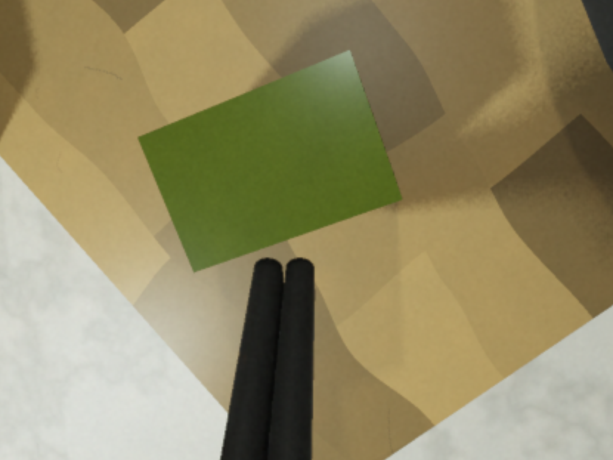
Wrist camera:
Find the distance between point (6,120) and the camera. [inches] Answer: About 6.6 inches.
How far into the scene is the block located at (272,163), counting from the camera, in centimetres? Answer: Around 10.8 centimetres.
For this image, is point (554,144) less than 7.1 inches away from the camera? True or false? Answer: true
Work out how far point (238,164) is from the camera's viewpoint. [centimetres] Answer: 10.9 centimetres.
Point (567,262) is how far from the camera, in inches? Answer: I'd estimate 5.8 inches.
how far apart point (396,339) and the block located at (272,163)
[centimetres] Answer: 8.5 centimetres or so.
